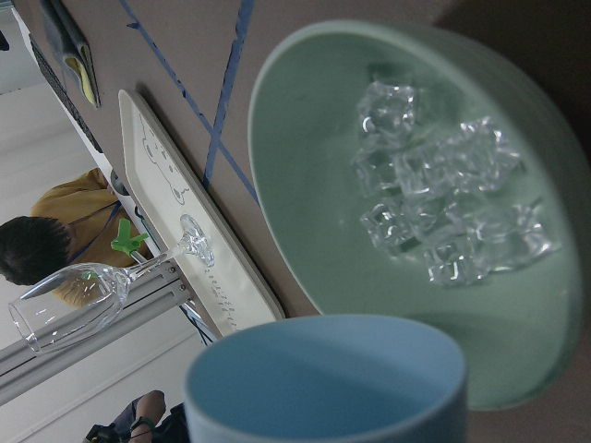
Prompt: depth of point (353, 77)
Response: 167 millimetres

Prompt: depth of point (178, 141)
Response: 421 millimetres

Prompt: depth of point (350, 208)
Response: 204 millimetres

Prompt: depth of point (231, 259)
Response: 451 millimetres

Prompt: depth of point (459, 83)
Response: 94 millimetres

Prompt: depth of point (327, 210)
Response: 205 millimetres

